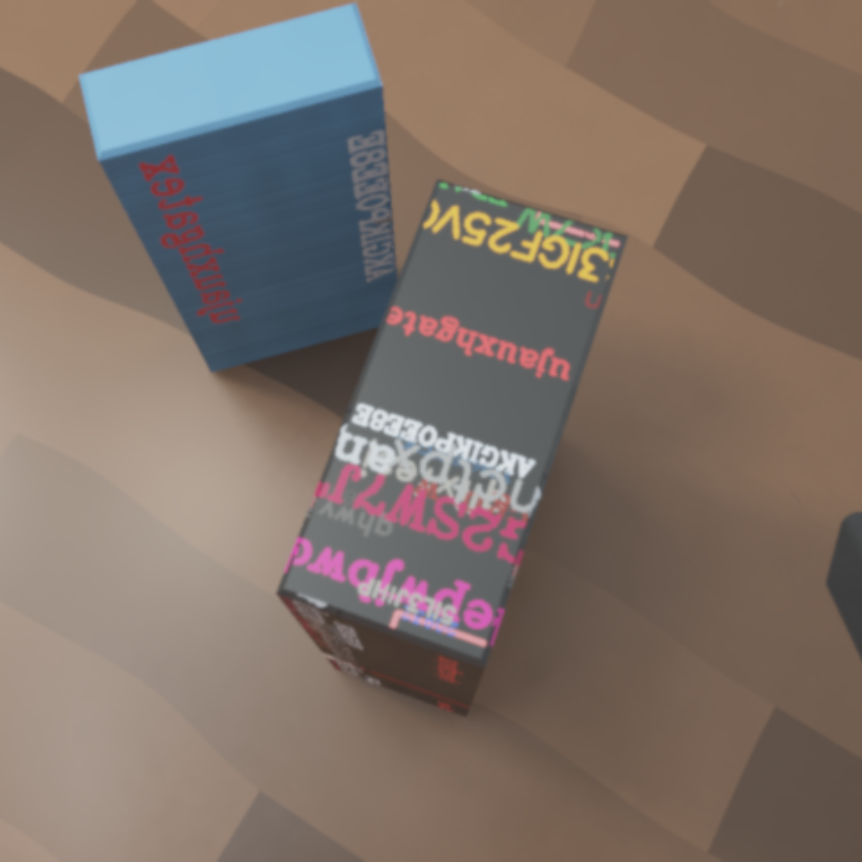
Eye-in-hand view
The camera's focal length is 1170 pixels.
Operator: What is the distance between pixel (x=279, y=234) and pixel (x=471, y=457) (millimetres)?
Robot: 68 millimeters
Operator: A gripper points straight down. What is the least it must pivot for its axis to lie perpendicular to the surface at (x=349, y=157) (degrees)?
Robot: 90°
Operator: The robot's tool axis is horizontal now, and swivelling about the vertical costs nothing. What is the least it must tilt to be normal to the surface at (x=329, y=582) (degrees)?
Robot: 90°
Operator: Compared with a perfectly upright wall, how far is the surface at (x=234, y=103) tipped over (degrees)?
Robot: 90°
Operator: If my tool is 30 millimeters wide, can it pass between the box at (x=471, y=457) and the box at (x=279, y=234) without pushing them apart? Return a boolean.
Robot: false
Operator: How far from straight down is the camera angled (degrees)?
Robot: 17°
